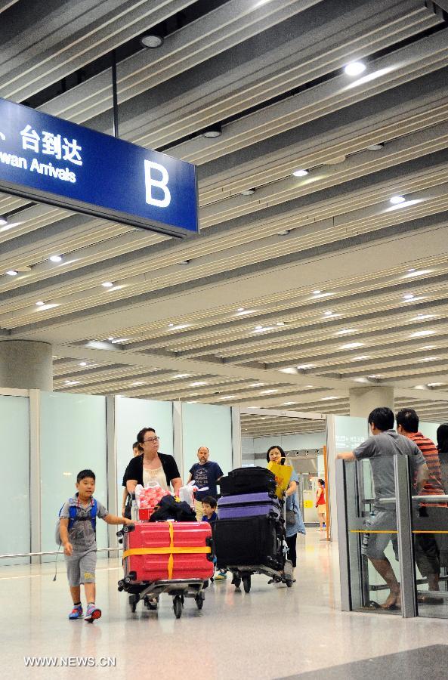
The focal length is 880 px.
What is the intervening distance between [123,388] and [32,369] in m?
10.1

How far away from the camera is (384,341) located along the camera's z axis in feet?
62.5

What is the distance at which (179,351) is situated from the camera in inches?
803

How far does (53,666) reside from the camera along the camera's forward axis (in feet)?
16.4

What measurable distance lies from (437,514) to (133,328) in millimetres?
10888

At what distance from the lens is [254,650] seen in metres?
5.36

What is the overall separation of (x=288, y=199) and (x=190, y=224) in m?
3.85

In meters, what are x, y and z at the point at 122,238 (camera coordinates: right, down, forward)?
(-1.31, -1.30, 11.33)

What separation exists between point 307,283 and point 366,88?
6430 millimetres

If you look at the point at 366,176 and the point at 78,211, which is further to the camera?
the point at 366,176

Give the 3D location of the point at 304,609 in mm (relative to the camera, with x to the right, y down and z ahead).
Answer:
(670, 2255, 7387)

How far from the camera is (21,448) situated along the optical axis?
15.3 metres

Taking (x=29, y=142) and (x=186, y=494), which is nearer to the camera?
(x=29, y=142)

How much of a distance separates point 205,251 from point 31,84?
4.89 meters

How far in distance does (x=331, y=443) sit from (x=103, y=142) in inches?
604

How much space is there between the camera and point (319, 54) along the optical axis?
688 cm

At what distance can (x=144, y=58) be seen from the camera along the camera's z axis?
697 centimetres

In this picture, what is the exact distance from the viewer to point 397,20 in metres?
6.43

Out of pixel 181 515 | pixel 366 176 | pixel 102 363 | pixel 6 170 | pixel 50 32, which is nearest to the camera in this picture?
pixel 6 170

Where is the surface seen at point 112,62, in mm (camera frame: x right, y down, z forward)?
(-882, -2206, 7012)

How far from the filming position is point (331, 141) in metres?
8.45

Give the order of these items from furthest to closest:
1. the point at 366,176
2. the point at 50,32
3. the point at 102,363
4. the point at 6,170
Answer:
the point at 102,363
the point at 366,176
the point at 50,32
the point at 6,170
